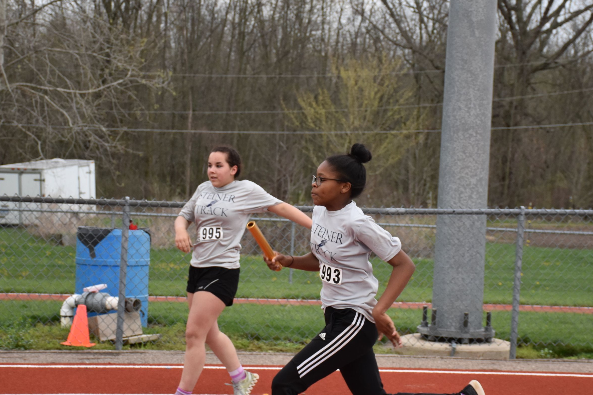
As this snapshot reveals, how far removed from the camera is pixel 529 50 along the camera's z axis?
1457 inches

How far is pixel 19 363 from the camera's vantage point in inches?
305

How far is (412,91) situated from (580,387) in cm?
2980

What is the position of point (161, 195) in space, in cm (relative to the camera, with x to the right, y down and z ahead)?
(-609, -9, 3427)

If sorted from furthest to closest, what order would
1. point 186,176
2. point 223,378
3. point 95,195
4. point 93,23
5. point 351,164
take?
point 186,176 → point 95,195 → point 93,23 → point 223,378 → point 351,164

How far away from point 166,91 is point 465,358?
1349 inches

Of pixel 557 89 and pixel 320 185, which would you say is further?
pixel 557 89

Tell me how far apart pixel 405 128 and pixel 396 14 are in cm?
688

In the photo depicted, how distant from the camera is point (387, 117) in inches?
1333

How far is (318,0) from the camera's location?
1605 inches

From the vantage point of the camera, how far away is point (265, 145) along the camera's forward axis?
4061 cm

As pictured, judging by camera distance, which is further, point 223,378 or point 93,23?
point 93,23

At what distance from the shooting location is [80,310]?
8702 mm

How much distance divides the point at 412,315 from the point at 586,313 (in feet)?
10.4

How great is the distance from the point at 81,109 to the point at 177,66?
20286mm

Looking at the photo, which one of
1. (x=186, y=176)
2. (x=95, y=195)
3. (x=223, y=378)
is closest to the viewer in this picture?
(x=223, y=378)

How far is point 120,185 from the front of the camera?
125ft

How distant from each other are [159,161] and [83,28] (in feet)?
66.0

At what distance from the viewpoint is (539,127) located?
39.8 metres

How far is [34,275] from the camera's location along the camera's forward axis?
46.1 feet

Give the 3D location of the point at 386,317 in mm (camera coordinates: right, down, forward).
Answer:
(499, 665, 4165)

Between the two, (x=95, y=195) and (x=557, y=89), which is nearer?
(x=95, y=195)

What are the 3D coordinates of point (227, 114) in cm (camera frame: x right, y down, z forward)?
(-380, -458, 4204)
